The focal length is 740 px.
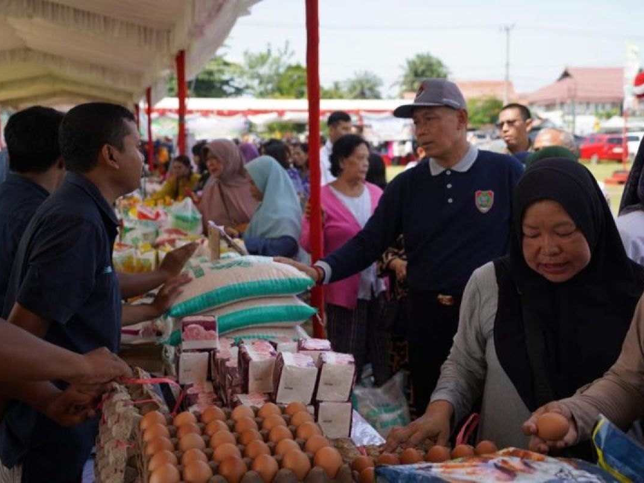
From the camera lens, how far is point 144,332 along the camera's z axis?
3506mm

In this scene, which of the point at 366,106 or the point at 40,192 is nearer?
the point at 40,192

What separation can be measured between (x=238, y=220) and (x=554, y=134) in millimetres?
2597

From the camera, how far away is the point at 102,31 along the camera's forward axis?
20.5 ft

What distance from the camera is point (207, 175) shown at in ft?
30.1

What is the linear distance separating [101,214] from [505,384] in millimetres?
1299

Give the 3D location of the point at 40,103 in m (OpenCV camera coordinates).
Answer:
(-5.75, -2.82, 15.23)

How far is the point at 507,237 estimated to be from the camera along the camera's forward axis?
356 centimetres

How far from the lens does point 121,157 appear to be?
7.94ft

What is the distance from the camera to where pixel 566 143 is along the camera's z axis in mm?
5352

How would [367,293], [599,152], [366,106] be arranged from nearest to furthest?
1. [367,293]
2. [366,106]
3. [599,152]

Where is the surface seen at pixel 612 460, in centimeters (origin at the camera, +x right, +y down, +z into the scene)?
(48, 36, 123)

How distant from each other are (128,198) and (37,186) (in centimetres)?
547

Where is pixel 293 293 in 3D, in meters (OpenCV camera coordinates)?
(-0.12, 0.21, 3.06)

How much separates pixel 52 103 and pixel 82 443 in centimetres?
1462

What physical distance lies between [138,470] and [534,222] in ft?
3.77

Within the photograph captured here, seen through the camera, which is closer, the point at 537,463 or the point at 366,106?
the point at 537,463

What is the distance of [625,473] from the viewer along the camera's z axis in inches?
47.7

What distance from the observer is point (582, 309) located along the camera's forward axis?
1.97m

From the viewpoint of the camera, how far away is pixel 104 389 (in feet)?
6.27

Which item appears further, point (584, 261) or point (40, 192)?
point (40, 192)

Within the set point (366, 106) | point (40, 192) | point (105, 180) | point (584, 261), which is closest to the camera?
point (584, 261)

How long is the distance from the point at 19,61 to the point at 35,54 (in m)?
0.25
